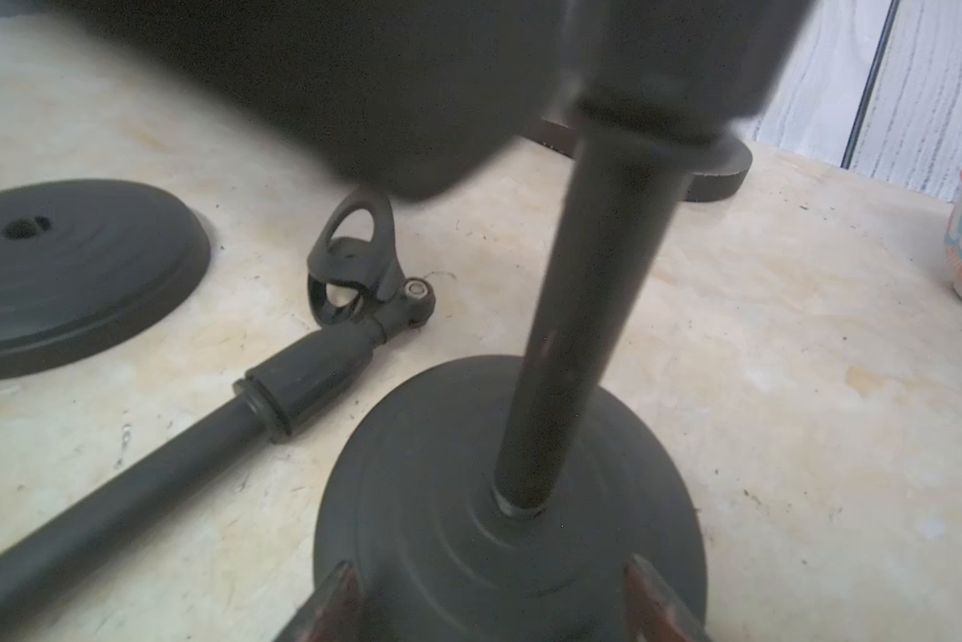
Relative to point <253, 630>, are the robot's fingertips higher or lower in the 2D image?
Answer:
higher
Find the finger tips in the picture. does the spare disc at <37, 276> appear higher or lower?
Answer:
higher
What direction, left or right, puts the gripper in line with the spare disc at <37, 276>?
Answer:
left
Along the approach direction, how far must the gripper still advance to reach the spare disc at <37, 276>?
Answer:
8.6 centimeters
